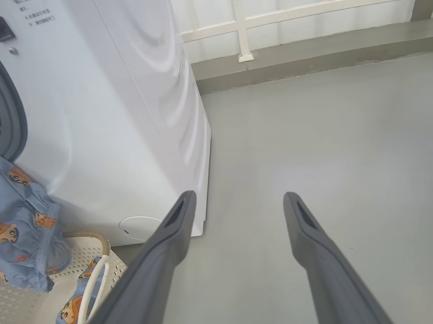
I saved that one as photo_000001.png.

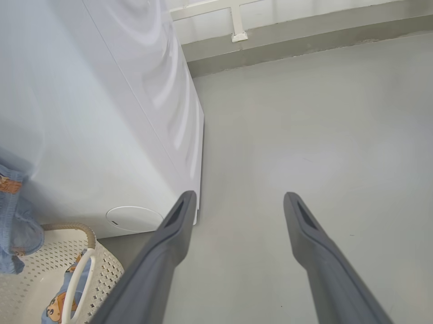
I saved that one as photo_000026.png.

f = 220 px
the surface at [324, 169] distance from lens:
520 millimetres.
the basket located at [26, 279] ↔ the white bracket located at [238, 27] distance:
1146 millimetres.
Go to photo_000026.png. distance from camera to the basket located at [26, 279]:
481 millimetres.
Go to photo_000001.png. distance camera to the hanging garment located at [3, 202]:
339 millimetres.
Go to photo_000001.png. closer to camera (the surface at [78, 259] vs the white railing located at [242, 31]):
The surface at [78, 259].
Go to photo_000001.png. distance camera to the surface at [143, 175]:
363 millimetres.
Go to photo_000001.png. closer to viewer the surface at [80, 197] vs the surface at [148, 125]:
The surface at [148, 125].
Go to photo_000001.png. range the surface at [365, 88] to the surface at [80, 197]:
979 millimetres.
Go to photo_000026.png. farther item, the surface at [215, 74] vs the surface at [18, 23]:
The surface at [215, 74].
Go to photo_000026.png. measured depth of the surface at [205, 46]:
1092 millimetres.
